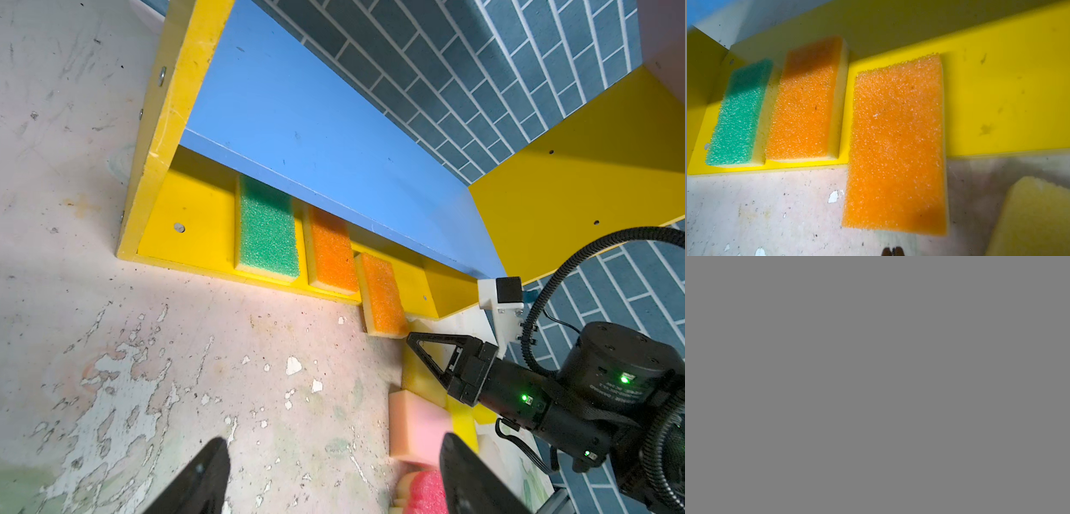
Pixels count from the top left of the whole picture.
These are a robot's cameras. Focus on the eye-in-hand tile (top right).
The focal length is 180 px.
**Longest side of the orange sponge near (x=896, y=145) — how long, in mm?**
around 111 mm

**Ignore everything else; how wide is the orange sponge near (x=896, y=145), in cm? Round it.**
around 7 cm

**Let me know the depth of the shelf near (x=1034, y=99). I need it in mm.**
around 122 mm

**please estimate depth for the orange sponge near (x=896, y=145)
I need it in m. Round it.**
around 0.12 m

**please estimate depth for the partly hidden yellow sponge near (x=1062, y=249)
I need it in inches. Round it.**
around 3 in

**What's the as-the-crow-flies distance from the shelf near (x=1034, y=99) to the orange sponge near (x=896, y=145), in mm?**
around 96 mm

